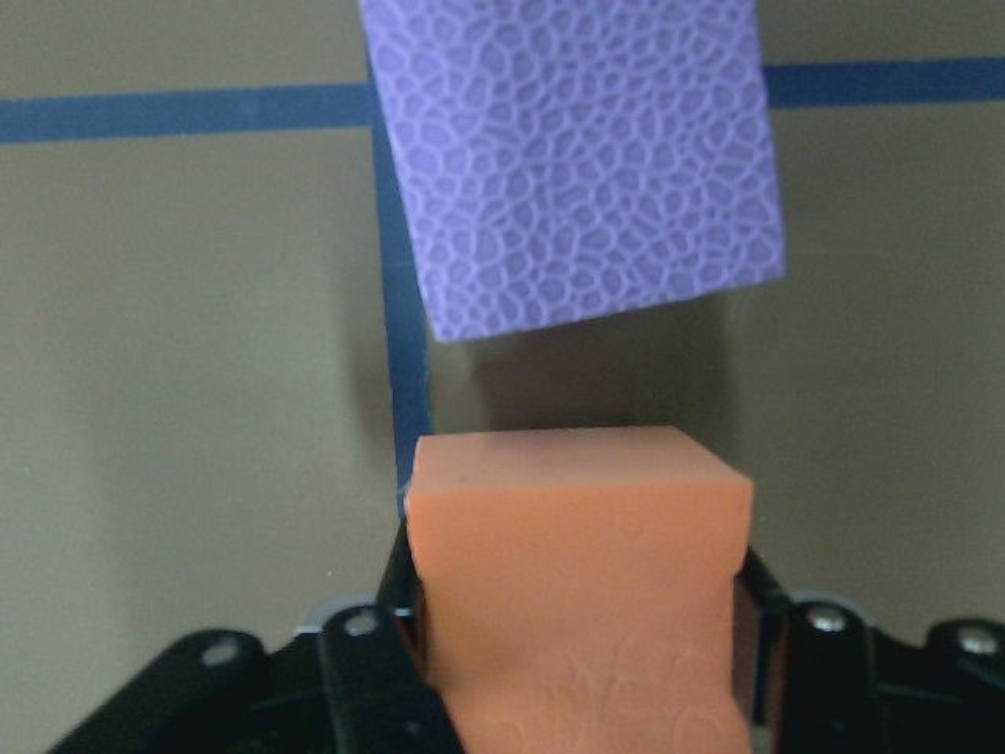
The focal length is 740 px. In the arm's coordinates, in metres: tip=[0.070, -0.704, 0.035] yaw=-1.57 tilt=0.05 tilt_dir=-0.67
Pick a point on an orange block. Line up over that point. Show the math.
Orange block: pixel (581, 534)
Where the gripper would land: (568, 553)
Gap right in the picture ≈ 0.000 m
Gap up in the picture ≈ 0.015 m
Picture right, in the arm's axes = (cos(yaw), sin(yaw)) = (cos(-1.57), sin(-1.57)) = (0.001, -1.000)
Picture up, in the arm's axes = (-sin(yaw), cos(yaw)) = (1.000, 0.001)
Move = gap right · picture right + gap up · picture up = 0.000 · (0.001, -1.000) + 0.015 · (1.000, 0.001) = (0.015, 0.000) m
New position = tip + move = (0.070, -0.704) + (0.015, 0.000) = (0.085, -0.704) m
Distance to move = √(0.015² + 0.000²) = 0.015 m
Lined up before the move (within 0.02 m)? 0.015 < 0.02, so yes
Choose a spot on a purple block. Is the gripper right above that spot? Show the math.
Purple block: pixel (575, 156)
Where the gripper would land: (568, 553)
Gap right in the picture ≈ -0.002 m
Gap up in the picture ≈ 0.079 m
Picture right, in the arm's axes = (cos(yaw), sin(yaw)) = (cos(-1.57), sin(-1.57)) = (0.001, -1.000)
Picture up, in the arm's axes = (-sin(yaw), cos(yaw)) = (1.000, 0.001)
Move = gap right · picture right + gap up · picture up = -0.002 · (0.001, -1.000) + 0.079 · (1.000, 0.001) = (0.079, 0.002) m
New position = tip + move = (0.070, -0.704) + (0.079, 0.002) = (0.149, -0.702) m
Distance to move = √(0.079² + 0.002²) = 0.079 m
Lined up (within 0.02 m)? 0.079 ≥ 0.02, so no
